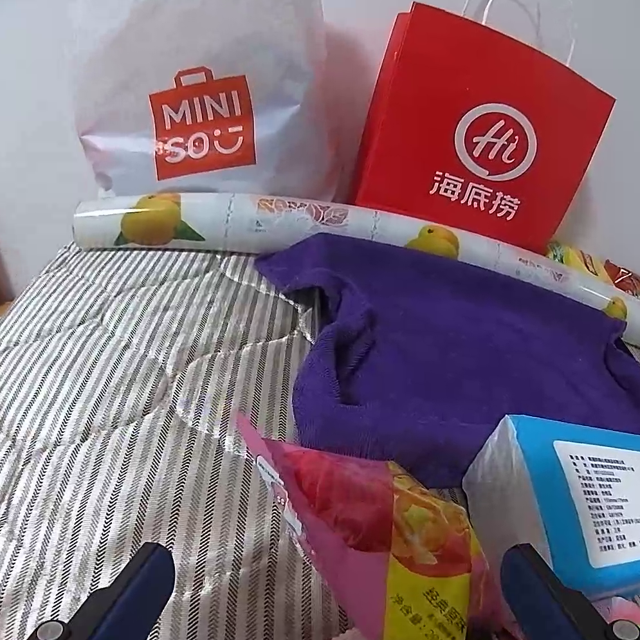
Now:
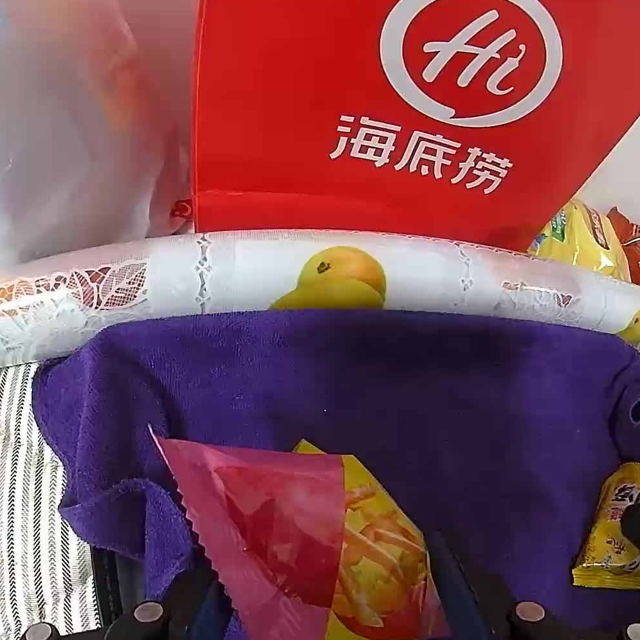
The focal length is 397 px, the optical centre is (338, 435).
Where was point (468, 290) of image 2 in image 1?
[500, 259]
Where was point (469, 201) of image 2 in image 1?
[499, 224]
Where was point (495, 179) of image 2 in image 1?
[512, 211]
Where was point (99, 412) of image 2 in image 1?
[323, 254]
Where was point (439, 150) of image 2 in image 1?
[482, 193]
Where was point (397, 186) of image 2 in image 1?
[462, 212]
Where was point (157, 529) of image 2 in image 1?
[350, 299]
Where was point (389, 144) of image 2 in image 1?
[458, 188]
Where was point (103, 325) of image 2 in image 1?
[320, 231]
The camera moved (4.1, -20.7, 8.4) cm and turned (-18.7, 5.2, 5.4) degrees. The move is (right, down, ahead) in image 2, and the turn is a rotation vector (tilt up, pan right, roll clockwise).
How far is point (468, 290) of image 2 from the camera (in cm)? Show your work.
Match in image 1: (500, 259)
Lens distortion: too large to triangulate
Estimated depth ≈ 18.4 cm
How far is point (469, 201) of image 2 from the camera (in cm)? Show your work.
Match in image 1: (499, 224)
Lens distortion: too large to triangulate
Estimated depth ≈ 18.9 cm
